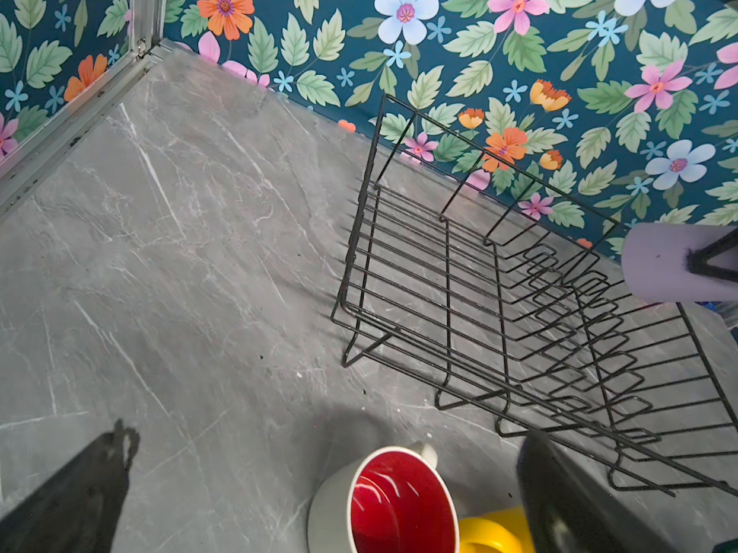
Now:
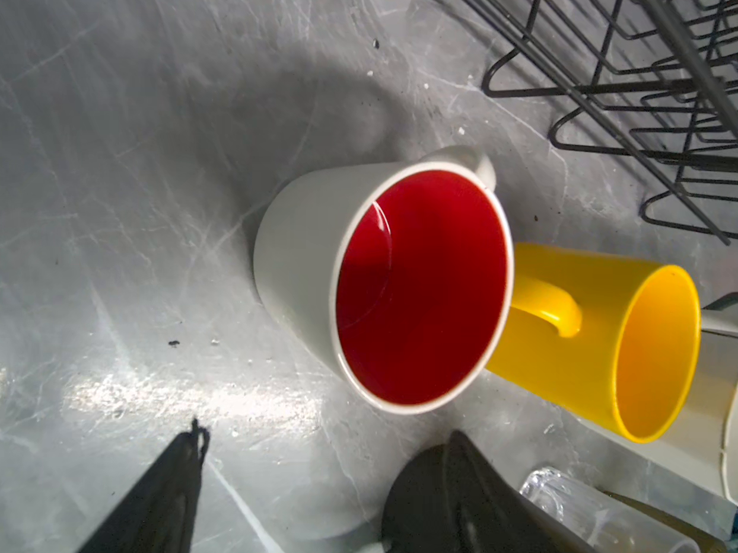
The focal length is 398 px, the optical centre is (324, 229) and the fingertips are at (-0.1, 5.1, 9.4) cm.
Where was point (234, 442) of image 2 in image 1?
out of view
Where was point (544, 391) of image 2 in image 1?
out of view
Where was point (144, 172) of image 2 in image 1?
[247, 482]
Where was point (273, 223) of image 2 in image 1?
[316, 508]
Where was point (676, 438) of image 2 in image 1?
out of view
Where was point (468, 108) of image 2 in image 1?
[430, 420]
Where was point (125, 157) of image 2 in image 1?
[239, 474]
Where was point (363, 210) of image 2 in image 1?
[354, 483]
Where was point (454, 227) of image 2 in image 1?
[416, 489]
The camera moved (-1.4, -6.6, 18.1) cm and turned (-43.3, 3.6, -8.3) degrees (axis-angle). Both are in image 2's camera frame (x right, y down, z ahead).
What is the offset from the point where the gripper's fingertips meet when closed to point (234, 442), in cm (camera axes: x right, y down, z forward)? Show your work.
Same point in image 1: out of view, so can't triangulate
Depth ≈ 19.6 cm
Right of the camera ≈ -4.4 cm
Down from the camera ≈ 9.8 cm
From the fingertips = (right, down, depth) − fingertips = (-4.4, 9.8, 19.6) − (-0.1, 5.1, 9.4) = (-4.3, 4.7, 10.2) cm
Between the fingers? no
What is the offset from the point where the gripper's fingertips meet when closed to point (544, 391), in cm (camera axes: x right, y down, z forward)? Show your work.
Same point in image 1: out of view, so can't triangulate
Depth ≈ 20.3 cm
Right of the camera ≈ 11.3 cm
Down from the camera ≈ 7.8 cm
From the fingertips = (right, down, depth) − fingertips = (11.3, 7.8, 20.3) − (-0.1, 5.1, 9.4) = (11.4, 2.7, 10.9) cm
Between the fingers? no
